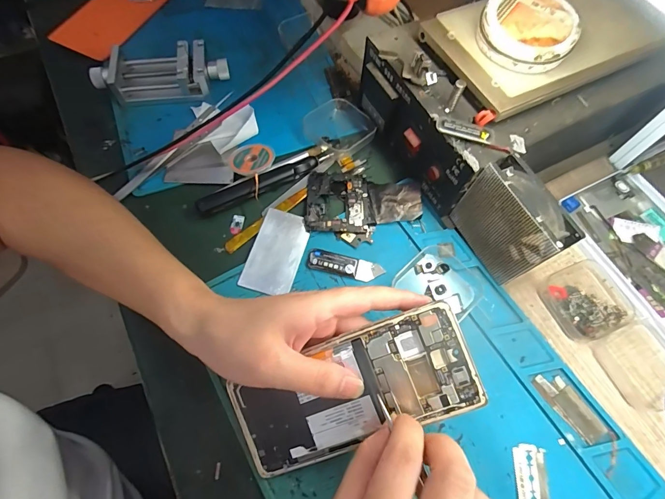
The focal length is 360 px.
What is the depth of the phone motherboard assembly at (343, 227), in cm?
34.3
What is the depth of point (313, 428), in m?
0.239
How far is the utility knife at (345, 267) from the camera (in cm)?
31.9
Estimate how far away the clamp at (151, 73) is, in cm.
39.2
